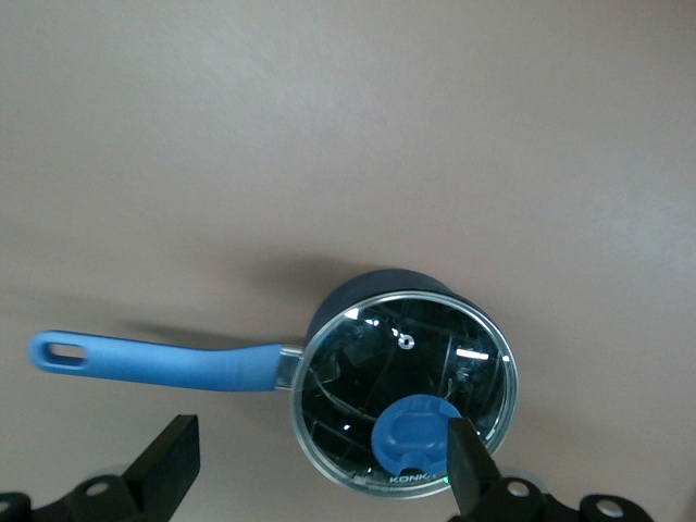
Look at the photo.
Which lateral direction in the image, right or left, should the pot at pixel <404, 381> be shifted to align with the gripper?
(A) left
(B) right
-> A
Please say which is closer to the gripper's fingertips: the knob at pixel <412, 433> or the handle at pixel <152, 361>.
(A) the handle
(B) the knob
-> B
So if the arm pushes the gripper 2.5 inches forward, do the fingertips end up past the pot at pixel <404, 381> or not?
(A) No
(B) Yes
-> A
